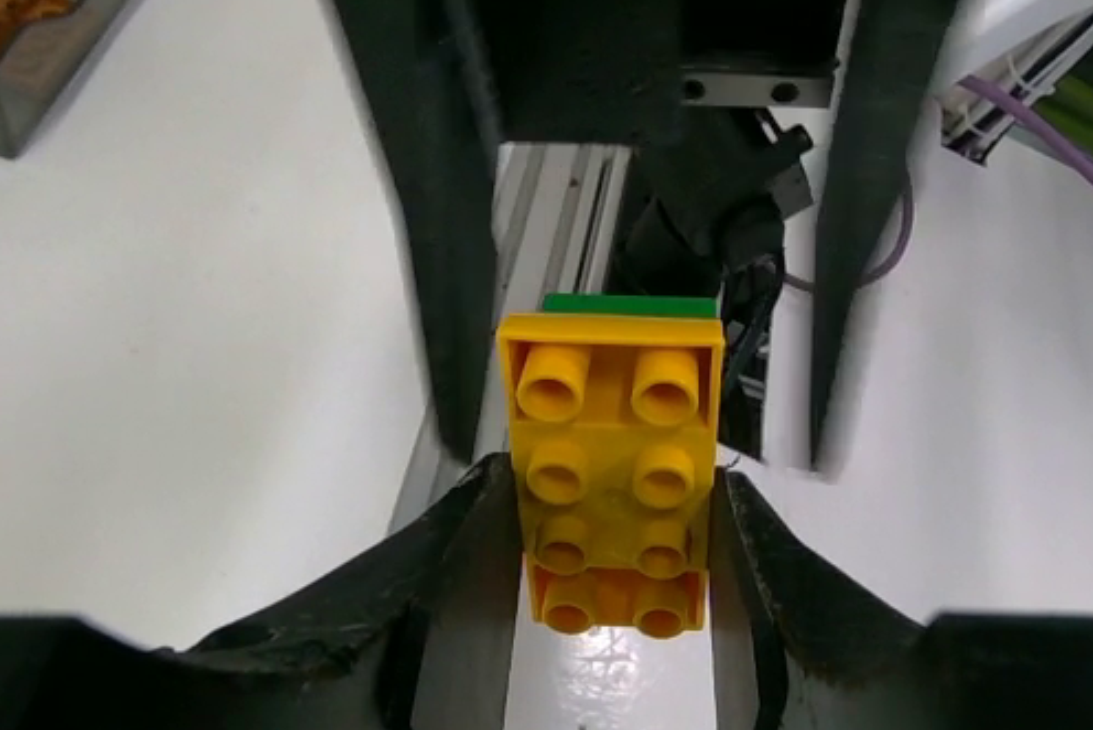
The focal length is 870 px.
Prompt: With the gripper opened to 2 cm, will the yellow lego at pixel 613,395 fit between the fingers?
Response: no

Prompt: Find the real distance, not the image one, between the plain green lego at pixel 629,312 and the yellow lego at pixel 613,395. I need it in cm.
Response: 1.3 cm

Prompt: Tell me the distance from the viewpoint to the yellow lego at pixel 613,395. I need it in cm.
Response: 12.8 cm

